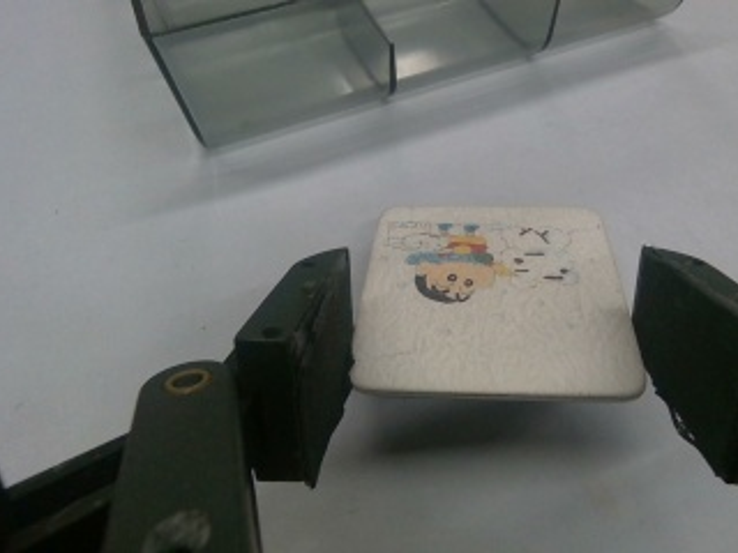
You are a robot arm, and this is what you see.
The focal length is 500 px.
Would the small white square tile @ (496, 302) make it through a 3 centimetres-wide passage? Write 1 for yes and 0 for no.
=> 0
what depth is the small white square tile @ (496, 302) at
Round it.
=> Relative to the camera, the small white square tile @ (496, 302) sits at a depth of 10 centimetres.
